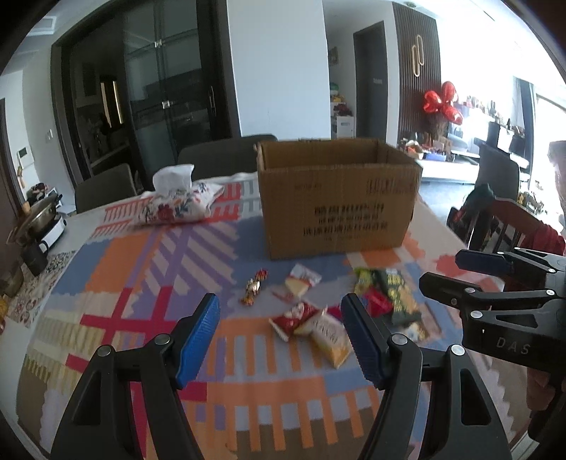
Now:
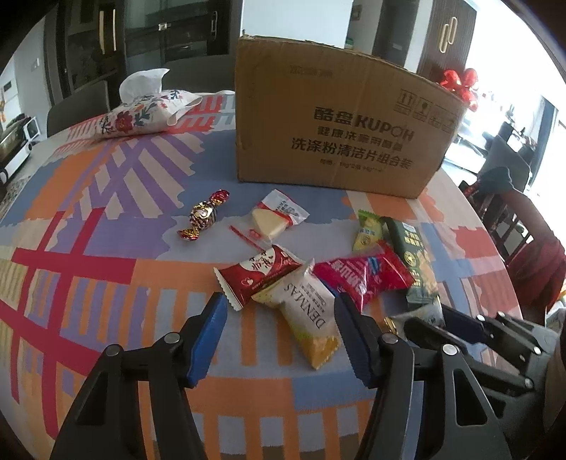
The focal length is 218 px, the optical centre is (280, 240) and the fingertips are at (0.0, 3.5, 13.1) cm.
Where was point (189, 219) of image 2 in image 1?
[245, 292]
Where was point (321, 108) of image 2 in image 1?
[318, 207]
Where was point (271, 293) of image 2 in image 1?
[304, 327]
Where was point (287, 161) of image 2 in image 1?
[302, 244]
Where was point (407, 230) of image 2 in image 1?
[390, 274]
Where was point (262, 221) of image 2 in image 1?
[292, 287]
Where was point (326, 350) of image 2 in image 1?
[341, 356]
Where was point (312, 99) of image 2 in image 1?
[311, 203]
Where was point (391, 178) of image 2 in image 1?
[376, 237]
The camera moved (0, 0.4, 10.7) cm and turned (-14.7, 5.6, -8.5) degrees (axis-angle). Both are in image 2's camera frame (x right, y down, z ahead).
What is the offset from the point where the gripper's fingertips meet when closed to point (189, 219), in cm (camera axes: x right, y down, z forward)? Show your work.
In image 1: (245, 292)
Lens distortion: too large to triangulate
Estimated depth ≈ 17.1 cm
Right of the camera ≈ -7.6 cm
Down from the camera ≈ -1.8 cm
Offset = (right, down, depth) - fingertips = (-7.6, -1.8, 17.1) - (0.0, 3.5, 13.1) = (-7.6, -5.3, 4.0) cm
If I closed now, would that point be between the fingertips? no
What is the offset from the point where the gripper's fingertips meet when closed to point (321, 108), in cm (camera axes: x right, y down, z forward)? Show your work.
In image 1: (318, 207)
Lens distortion: too large to triangulate
Estimated depth ≈ 15.4 cm
Right of the camera ≈ 3.4 cm
Down from the camera ≈ -10.9 cm
Offset = (right, down, depth) - fingertips = (3.4, -10.9, 15.4) - (0.0, 3.5, 13.1) = (3.4, -14.4, 2.3) cm
If I closed now, would that point be between the fingertips? no
